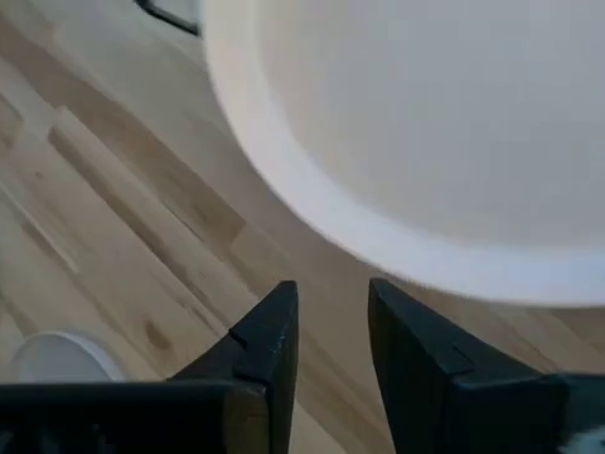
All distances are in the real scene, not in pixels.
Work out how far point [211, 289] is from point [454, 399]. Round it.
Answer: It comes to 13 in.
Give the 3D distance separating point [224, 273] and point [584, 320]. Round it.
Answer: approx 10 in
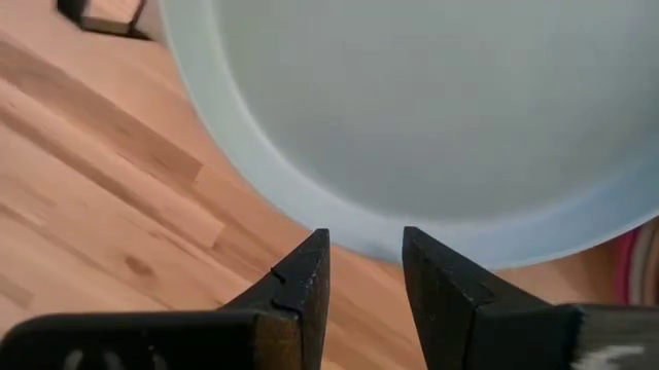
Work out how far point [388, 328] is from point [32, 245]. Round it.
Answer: It comes to 16 in.
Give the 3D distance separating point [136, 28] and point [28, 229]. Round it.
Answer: approx 14 in
